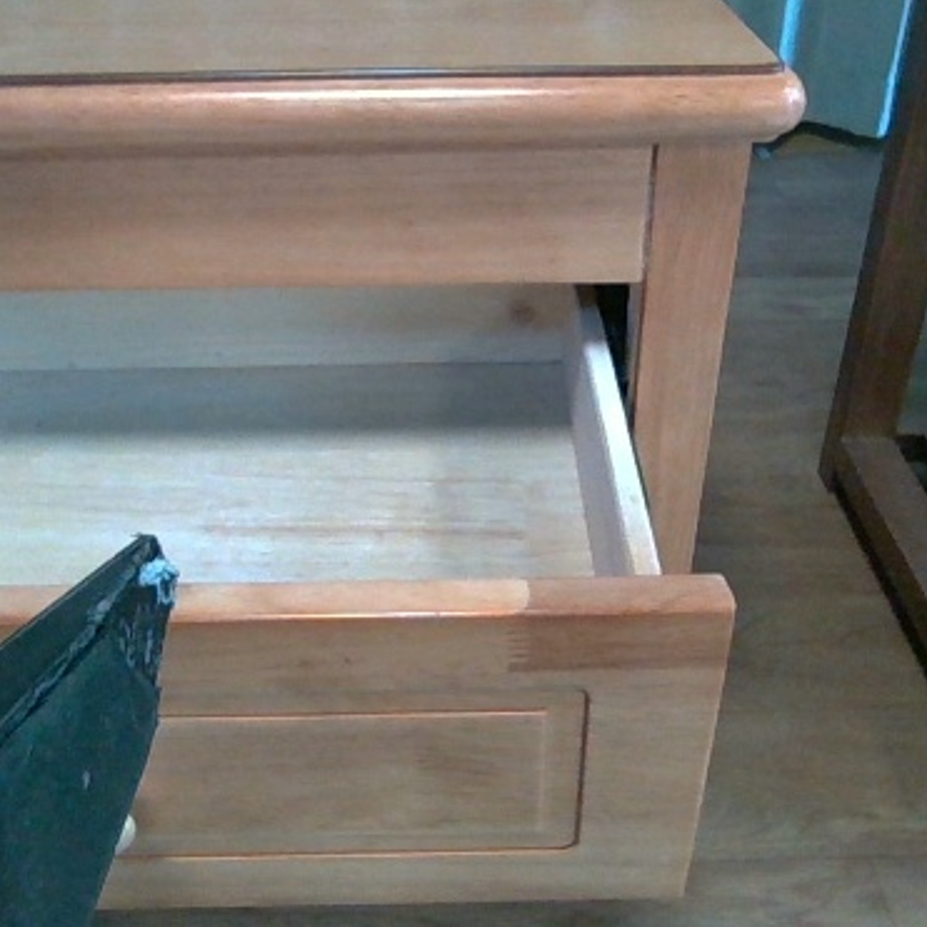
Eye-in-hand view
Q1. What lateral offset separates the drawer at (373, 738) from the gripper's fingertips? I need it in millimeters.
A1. 39 mm left.

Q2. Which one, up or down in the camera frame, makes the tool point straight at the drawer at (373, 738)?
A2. Nudge it down.

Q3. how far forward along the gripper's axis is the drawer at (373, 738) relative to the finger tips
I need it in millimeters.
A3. Around 119 mm forward.

